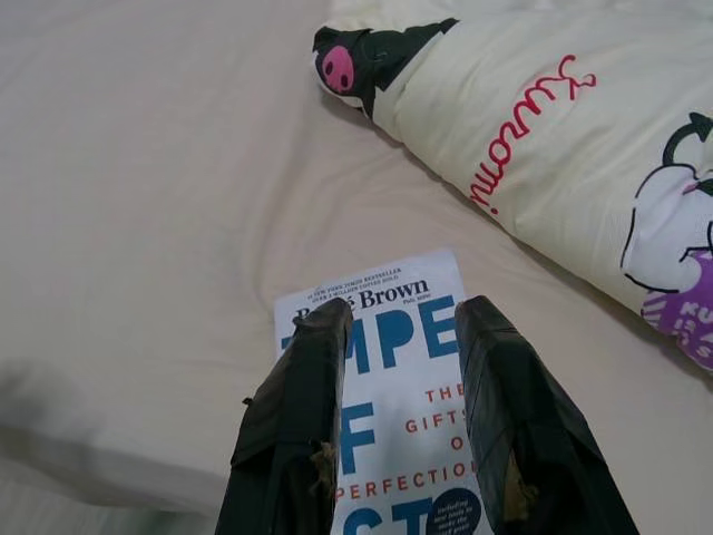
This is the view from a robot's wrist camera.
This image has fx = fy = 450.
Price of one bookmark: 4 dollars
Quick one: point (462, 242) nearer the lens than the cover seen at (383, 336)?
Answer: No.
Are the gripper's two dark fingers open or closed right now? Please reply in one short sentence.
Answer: The gripper is open, with its two fingers apart.
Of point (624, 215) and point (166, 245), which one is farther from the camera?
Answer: Point (166, 245).
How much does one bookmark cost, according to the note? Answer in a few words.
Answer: 4 dollars
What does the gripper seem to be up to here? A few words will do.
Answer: Reaching to pick up a book
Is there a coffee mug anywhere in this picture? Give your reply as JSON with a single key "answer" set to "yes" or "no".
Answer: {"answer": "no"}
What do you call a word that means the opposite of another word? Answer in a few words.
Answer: An antonym
